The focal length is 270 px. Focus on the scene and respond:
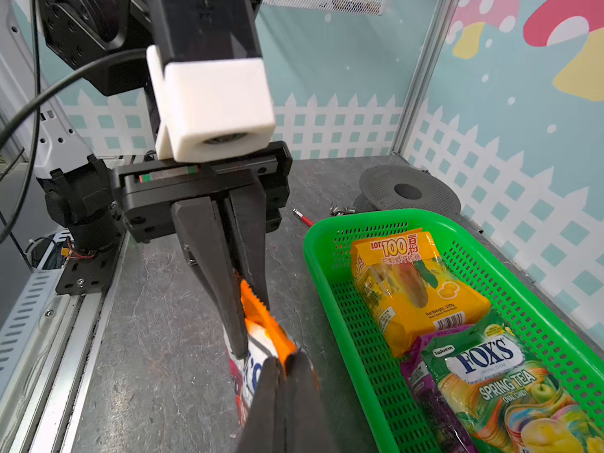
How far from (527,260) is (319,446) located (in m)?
0.68

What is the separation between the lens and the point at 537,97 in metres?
0.54

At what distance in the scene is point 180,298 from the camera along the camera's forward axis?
1.349 feet

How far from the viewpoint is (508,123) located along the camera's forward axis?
0.59 metres

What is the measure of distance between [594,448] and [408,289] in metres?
0.20

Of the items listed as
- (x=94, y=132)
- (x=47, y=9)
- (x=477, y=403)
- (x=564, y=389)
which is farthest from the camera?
(x=94, y=132)

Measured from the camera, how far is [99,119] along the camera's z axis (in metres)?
0.61

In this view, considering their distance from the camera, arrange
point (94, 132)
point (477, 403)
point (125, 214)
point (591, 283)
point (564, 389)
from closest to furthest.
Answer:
point (125, 214) → point (477, 403) → point (564, 389) → point (591, 283) → point (94, 132)

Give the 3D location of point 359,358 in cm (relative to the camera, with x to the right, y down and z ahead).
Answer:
(5.6, 12.4, 28.0)

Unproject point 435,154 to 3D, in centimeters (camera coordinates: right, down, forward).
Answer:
(36.6, -18.7, 78.2)

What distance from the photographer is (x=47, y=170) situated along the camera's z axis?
32.5 cm

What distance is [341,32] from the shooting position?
0.66 m

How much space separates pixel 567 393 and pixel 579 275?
0.30m

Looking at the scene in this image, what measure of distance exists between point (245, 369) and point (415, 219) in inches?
16.16

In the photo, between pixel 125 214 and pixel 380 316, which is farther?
pixel 380 316

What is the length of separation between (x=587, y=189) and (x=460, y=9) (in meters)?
0.47

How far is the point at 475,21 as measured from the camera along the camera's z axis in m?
0.64

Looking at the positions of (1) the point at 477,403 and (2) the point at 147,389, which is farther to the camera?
(2) the point at 147,389

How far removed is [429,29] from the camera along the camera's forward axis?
0.72m

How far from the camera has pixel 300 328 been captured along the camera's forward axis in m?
0.40

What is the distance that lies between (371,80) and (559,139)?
1.406 feet

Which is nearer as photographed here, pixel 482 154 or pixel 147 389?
pixel 147 389

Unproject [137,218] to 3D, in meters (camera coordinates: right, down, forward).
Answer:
(-0.091, -0.004, 0.145)
